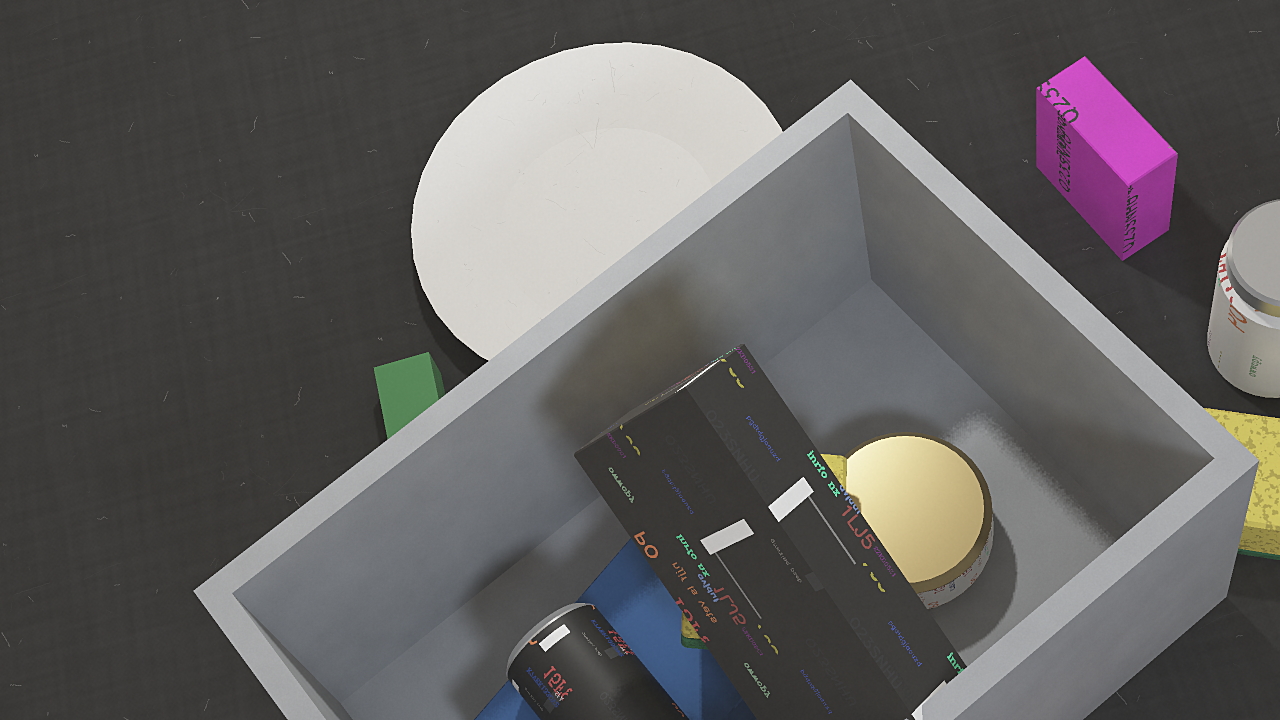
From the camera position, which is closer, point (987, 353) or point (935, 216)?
point (935, 216)

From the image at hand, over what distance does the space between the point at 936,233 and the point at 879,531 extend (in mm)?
150

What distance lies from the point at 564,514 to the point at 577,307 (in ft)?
0.543

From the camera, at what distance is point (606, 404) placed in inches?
41.36

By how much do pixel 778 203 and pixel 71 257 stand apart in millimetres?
451

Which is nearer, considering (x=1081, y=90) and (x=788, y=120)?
(x=1081, y=90)

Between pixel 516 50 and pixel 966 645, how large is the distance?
442 mm

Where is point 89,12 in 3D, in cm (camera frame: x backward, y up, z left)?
(-131.7, 21.2, 33.6)

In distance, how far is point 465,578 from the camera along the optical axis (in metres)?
1.085

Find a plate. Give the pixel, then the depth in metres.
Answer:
(570, 178), 1.205 metres

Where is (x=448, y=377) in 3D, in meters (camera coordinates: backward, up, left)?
(-1.167, -0.009, 0.104)

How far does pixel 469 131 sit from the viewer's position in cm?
121.2

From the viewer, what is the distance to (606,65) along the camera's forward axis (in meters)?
1.218

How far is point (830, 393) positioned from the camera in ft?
3.686

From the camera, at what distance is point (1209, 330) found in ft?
3.558

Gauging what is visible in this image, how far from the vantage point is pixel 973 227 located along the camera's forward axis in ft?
3.161

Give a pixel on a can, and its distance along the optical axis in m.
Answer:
(924, 510), 1.050 m

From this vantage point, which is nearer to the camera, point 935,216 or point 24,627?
point 935,216

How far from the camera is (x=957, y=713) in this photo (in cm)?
87.0
